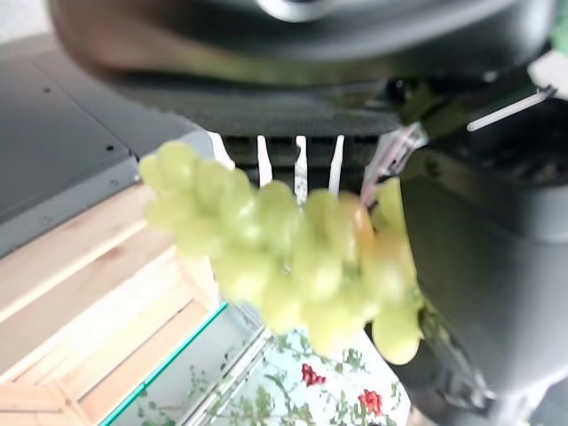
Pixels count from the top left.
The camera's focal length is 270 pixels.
Which of the surface at (x=535, y=339) or the surface at (x=88, y=397) is the shorter distance from the camera?
Answer:
surface at (x=535, y=339)
Between the surface at (x=398, y=49) and the surface at (x=535, y=339), what's the distance? In inches, please.
Answer:
3.1
How much distance lies between the surface at (x=524, y=349) and the surface at (x=414, y=300), point to point? In inches, please.
Answer:
1.7
From where this photo was taken, how far away is the surface at (x=524, y=349)? In inches, please.
Answer:
2.9
At what distance from the camera does the surface at (x=390, y=44) appear? In inches, please.
Answer:
1.8
